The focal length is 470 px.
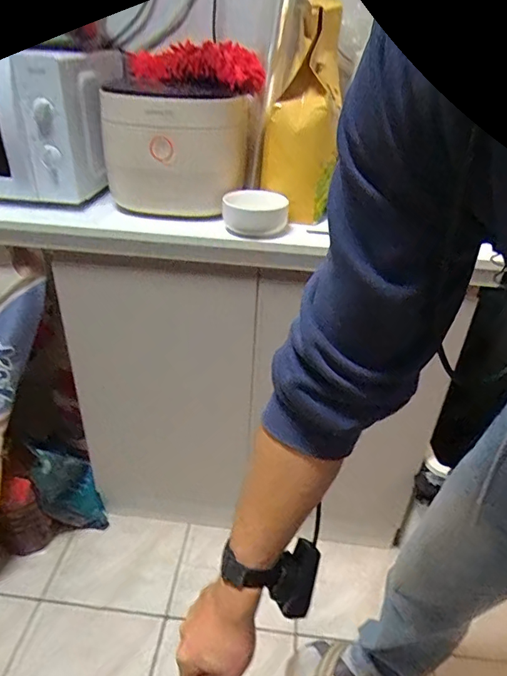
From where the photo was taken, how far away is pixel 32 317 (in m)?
0.964

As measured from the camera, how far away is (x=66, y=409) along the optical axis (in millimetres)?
1405

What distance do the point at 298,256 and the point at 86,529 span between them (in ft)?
3.071

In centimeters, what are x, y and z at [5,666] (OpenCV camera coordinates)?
(-52.7, 69.8, 100.4)

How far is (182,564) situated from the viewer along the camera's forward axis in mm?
1189

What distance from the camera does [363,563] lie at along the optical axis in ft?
4.054

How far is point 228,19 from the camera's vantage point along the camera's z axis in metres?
0.914

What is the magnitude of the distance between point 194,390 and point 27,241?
55.2 cm

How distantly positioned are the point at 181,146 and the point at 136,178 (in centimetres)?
9.5

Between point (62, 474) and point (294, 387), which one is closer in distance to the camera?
point (294, 387)

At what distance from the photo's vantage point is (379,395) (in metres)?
0.368

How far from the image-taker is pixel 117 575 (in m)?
1.174

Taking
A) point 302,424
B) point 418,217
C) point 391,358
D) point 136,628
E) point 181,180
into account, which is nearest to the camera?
point 418,217

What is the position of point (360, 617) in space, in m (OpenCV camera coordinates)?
(0.259, 0.675, 1.142)

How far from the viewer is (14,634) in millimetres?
1061

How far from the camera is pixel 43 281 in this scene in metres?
0.929

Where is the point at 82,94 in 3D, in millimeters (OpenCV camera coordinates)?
(-302, -432, 838)

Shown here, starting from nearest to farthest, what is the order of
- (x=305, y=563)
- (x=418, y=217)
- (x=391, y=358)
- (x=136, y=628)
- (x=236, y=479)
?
1. (x=418, y=217)
2. (x=391, y=358)
3. (x=305, y=563)
4. (x=136, y=628)
5. (x=236, y=479)

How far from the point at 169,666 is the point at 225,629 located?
0.696 metres

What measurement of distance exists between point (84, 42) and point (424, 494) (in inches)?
46.13

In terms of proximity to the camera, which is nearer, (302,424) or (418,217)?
(418,217)

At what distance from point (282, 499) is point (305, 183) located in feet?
1.937

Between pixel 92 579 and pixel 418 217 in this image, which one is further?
pixel 92 579
